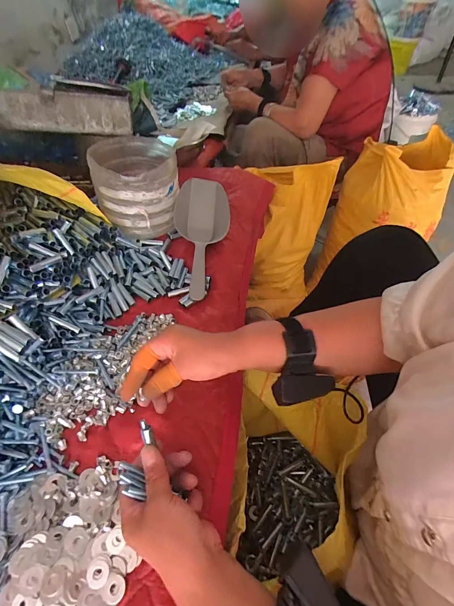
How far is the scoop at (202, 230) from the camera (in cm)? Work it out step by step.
Opposite edges: (200, 178), (200, 301)
True span ≈ 24.1 cm
Span in pixels = 301 − 178 = 123 px
Focal length ≈ 300 px
Distance from the camera = focal length × true span / span in pixels = 300 × 24.1 / 123 = 58.8 cm
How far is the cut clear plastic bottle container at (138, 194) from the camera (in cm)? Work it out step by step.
Opposite edges: (132, 135), (132, 237)
True span ≈ 20.1 cm
Span in pixels = 237 − 135 = 102 px
Distance from the camera = focal length × true span / span in pixels = 300 × 20.1 / 102 = 59.1 cm
